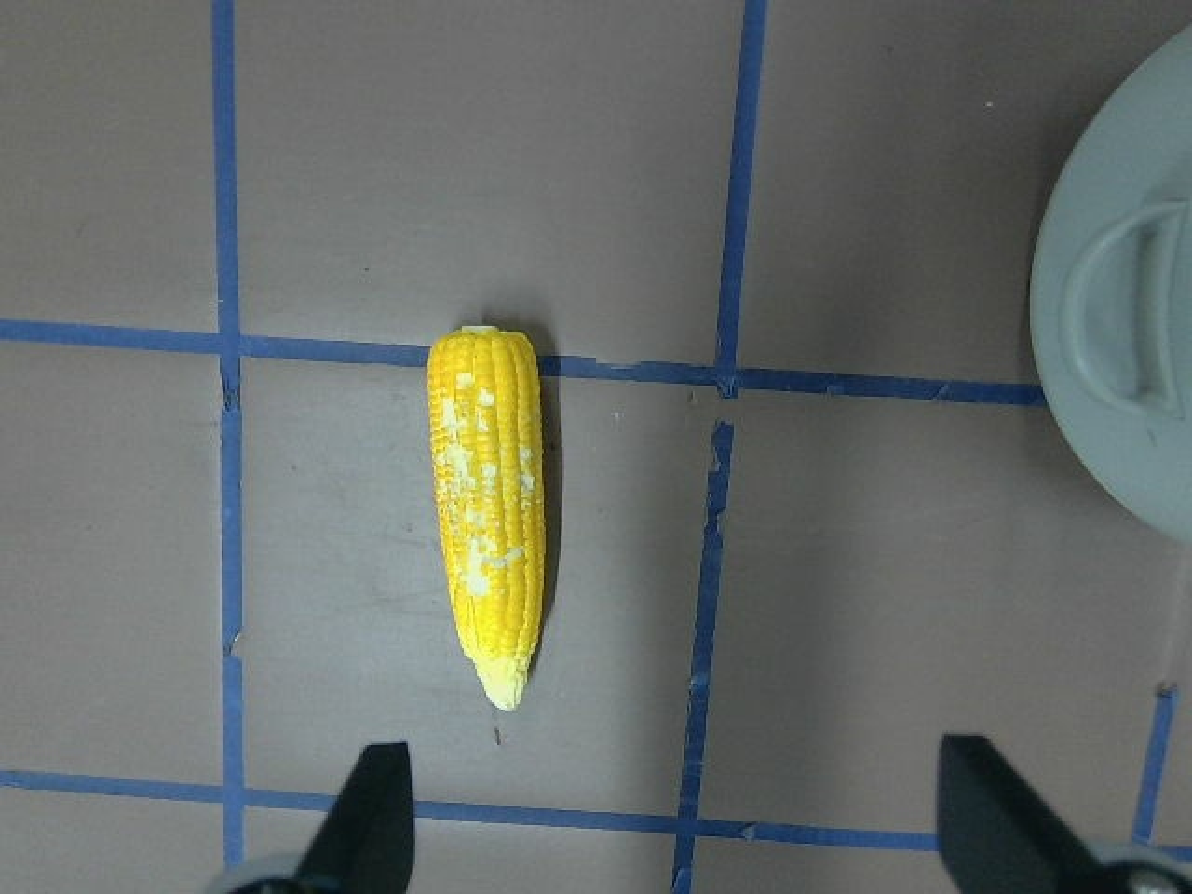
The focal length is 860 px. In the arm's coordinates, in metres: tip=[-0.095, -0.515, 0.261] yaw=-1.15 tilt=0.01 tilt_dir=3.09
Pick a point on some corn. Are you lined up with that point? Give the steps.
Corn: pixel (481, 367)
Where the gripper would land: (633, 499)
Gap right in the image: about -0.064 m
Gap up in the image: about 0.067 m
Image right, in the arm's axes = (cos(yaw), sin(yaw)) = (cos(-1.15), sin(-1.15)) = (0.408, -0.913)
Image up, in the arm's axes = (-sin(yaw), cos(yaw)) = (0.913, 0.408)
Move = gap right * image right + gap up * image up = -0.064 * (0.408, -0.913) + 0.067 * (0.913, 0.408) = (0.035, 0.086) m
Goal = tip + move = (-0.095, -0.515) + (0.035, 0.086) = (-0.060, -0.429) m
Length of the move = sqrt(0.035^2 + 0.086^2) = 0.093 m
Lined up (within 0.02 m)? 0.093 >= 0.02, so no
